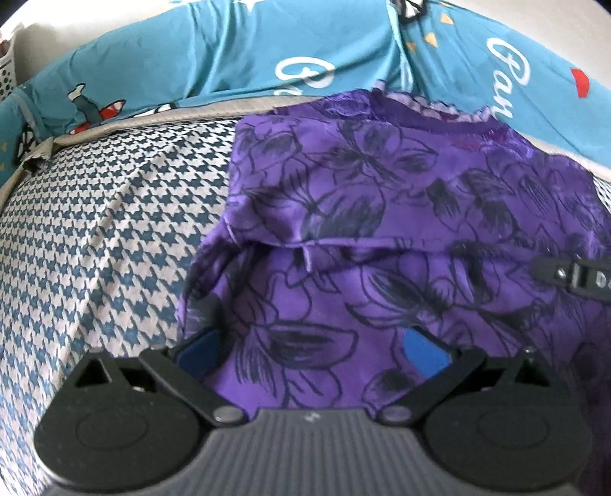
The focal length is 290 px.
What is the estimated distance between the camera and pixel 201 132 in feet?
0.992

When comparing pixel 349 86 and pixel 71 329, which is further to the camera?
pixel 349 86

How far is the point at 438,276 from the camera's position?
0.194 m

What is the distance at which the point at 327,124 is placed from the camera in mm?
236

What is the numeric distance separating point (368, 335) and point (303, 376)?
47 mm

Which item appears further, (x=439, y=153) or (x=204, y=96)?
(x=204, y=96)

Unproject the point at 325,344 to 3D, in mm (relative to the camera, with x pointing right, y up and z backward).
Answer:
(8, -49, -166)

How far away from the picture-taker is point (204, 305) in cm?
16.6

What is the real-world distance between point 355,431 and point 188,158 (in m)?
0.303

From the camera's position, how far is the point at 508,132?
0.284 meters

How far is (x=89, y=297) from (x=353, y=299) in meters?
0.208

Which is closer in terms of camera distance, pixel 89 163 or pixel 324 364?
pixel 324 364

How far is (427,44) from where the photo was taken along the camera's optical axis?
0.868 feet

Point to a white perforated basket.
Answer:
[8,76]

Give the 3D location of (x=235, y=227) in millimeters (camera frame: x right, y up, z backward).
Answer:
(-51, 24, -182)

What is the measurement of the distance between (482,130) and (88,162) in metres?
0.526

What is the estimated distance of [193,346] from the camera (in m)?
0.108

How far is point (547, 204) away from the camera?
0.677ft
